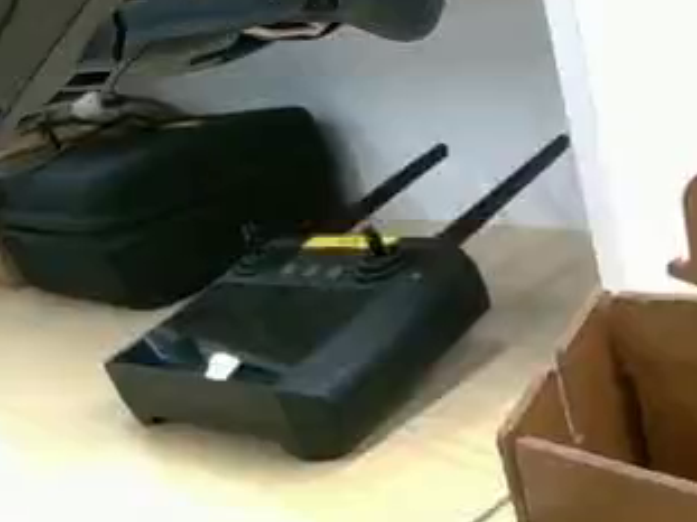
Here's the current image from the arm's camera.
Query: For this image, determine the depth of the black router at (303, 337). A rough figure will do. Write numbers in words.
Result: Four hundred sixty-nine millimetres
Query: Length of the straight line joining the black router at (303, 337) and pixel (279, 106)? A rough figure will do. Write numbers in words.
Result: Four hundred eighteen millimetres
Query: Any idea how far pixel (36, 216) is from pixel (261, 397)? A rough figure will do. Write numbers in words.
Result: Four hundred nineteen millimetres
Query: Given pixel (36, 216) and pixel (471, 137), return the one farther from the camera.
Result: Pixel (36, 216)
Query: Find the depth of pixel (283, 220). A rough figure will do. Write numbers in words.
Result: Seven hundred ninety-eight millimetres
